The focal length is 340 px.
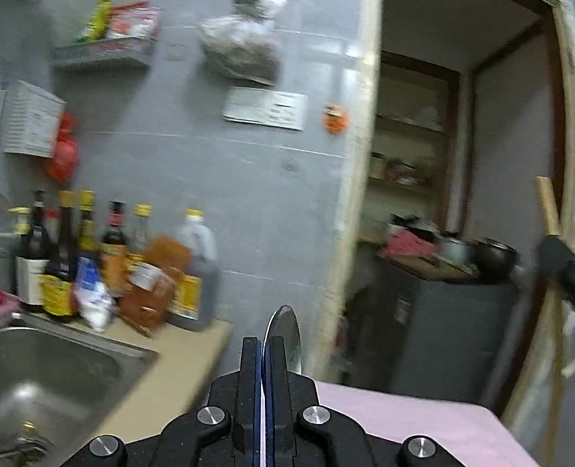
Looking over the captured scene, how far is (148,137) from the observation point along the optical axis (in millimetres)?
757

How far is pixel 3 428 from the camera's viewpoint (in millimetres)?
380

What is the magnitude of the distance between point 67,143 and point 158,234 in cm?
33.0

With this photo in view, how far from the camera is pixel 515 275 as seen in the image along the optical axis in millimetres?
1195

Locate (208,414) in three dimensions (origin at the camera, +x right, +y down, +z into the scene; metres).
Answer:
(-0.019, 0.045, 0.075)

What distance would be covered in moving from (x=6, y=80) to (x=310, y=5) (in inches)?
28.87

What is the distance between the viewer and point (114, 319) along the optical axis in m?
0.653

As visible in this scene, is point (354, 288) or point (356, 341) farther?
point (354, 288)

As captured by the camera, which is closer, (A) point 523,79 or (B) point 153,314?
(B) point 153,314

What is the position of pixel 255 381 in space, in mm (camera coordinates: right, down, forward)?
(-9, 44, 95)

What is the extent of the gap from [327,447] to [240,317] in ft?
2.462

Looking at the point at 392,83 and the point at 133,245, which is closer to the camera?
the point at 133,245

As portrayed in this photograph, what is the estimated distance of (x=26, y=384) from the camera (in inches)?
19.45

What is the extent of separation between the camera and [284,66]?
0.738 m

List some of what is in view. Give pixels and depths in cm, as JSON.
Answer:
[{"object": "open doorway", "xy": [468, 161], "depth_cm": 182.2}, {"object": "steel sink", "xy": [20, 385], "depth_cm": 48.3}]

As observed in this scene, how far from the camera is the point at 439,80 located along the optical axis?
6.291 ft

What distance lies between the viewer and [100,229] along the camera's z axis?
0.776 meters

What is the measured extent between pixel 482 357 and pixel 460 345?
0.150 meters
